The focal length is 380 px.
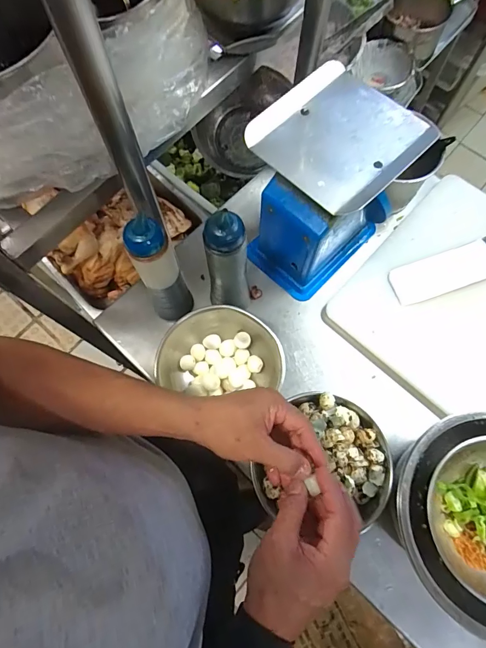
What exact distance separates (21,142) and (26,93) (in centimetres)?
5.1

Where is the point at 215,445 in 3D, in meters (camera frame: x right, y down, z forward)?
(-0.028, 0.122, 0.374)

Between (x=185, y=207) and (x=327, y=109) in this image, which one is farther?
(x=185, y=207)

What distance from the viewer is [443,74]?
1424 mm

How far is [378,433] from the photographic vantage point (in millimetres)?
472

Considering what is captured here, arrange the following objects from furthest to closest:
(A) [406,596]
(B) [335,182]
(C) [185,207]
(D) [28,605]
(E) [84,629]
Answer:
(C) [185,207], (A) [406,596], (B) [335,182], (E) [84,629], (D) [28,605]

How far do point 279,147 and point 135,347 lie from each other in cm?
35.8

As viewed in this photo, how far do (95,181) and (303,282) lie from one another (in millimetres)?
327

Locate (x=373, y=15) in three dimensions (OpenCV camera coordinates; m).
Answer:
(0.311, -0.732, 0.912)

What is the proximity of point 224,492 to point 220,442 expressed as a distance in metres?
0.184

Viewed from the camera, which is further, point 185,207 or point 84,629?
point 185,207

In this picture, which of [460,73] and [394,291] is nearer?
[394,291]

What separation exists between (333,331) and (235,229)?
0.257 meters

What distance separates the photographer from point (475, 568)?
0.427 metres

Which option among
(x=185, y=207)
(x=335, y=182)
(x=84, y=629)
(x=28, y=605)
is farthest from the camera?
(x=185, y=207)

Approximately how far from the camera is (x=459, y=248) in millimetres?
609

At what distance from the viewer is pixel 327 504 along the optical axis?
35.2 centimetres

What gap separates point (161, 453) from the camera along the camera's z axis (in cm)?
43.1

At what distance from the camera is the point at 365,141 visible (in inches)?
16.98

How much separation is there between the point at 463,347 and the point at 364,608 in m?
1.040

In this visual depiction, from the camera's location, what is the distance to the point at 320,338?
0.590 m

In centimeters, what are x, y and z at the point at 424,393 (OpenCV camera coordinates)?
(26.5, 10.1, 54.5)

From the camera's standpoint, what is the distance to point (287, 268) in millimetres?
598
